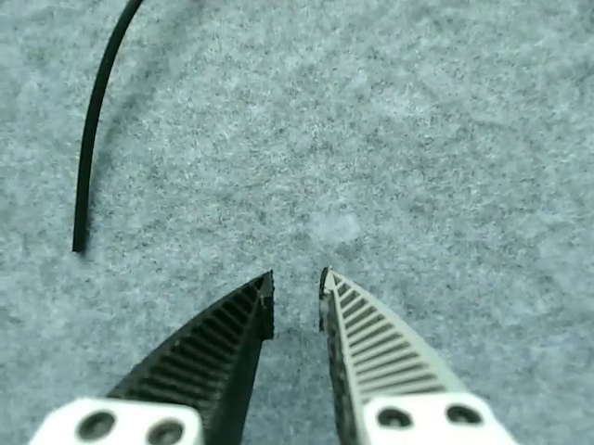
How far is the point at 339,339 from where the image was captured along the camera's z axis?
0.322ft

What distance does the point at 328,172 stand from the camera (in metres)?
0.139

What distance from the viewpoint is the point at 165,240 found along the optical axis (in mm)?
142

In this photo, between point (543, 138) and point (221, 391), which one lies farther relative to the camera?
point (543, 138)

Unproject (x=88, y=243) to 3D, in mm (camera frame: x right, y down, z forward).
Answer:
(-71, 7, 144)

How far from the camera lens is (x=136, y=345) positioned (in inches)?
5.53

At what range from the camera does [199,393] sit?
84mm

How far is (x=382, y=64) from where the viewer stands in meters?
0.139

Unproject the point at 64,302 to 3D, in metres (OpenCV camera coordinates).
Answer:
(-0.079, 0.027, 0.143)

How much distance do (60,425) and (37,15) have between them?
0.145 meters

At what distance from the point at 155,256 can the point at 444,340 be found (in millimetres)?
98

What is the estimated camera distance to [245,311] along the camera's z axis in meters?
0.111

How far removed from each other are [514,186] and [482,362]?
0.056m

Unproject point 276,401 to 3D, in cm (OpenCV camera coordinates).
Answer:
(-0.7, 5.8, 13.6)

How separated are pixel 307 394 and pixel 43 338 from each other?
0.091m

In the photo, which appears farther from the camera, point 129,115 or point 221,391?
point 129,115

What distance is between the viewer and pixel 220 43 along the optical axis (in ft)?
0.472

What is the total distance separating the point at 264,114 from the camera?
14.1 cm

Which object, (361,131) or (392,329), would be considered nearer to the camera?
(392,329)

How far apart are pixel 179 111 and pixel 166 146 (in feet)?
0.041

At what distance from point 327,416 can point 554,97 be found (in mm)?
125
